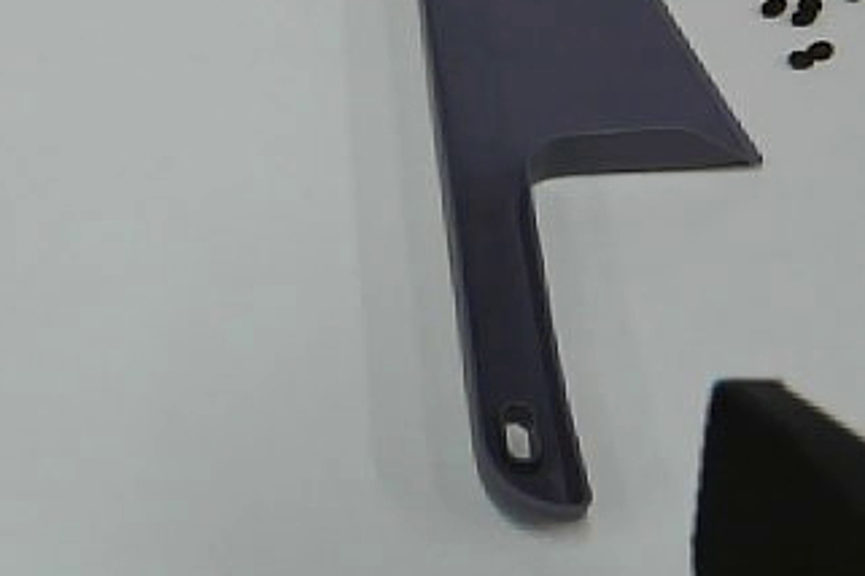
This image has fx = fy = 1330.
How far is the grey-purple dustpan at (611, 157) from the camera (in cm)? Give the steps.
Physical size ≈ 10.8 cm
Opposite edges: (439, 180), (749, 140)
Size in the image = sqrt((749 - 439)^2 + (180 - 140)^2) = 313 px
Depth = focal length * physical size / size in the image = 1330 * 10.8 / 313 = 45.9 cm
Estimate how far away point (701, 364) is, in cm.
40.4
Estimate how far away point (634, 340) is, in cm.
41.0
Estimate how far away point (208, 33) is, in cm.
50.6
